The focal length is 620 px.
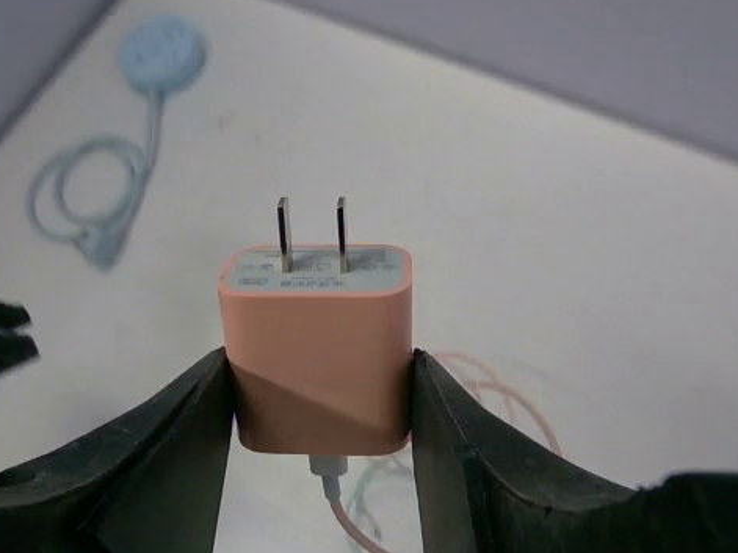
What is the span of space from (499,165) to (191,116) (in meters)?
0.35

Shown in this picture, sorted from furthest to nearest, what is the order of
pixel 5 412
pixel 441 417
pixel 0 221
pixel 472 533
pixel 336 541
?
pixel 0 221
pixel 5 412
pixel 336 541
pixel 441 417
pixel 472 533

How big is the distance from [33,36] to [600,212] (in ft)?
2.23

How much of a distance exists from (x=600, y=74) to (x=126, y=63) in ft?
1.74

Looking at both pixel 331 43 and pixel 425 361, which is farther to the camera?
pixel 331 43

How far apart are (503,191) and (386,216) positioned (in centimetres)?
11.7

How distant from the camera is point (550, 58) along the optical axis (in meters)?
0.61

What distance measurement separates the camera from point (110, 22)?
2.525 ft

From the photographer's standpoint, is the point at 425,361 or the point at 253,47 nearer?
the point at 425,361

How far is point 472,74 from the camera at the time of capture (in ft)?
2.18

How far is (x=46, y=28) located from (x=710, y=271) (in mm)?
781

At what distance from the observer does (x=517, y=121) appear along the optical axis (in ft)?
2.09

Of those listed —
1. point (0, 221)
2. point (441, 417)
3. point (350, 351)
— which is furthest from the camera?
point (0, 221)

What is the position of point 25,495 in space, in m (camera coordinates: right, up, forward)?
(-0.034, -0.022, 0.059)

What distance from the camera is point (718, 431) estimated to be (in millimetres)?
501

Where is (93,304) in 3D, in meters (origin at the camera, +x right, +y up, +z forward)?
(-0.283, -0.029, 0.619)

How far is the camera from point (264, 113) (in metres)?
0.68

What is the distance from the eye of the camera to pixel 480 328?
1.835 ft

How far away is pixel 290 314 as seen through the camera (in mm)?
126

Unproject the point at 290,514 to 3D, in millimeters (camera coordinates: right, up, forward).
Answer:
(-67, -203, 518)

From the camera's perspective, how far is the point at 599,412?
51.9 cm

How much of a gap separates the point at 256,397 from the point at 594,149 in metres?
0.56

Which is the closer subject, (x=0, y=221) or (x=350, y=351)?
(x=350, y=351)
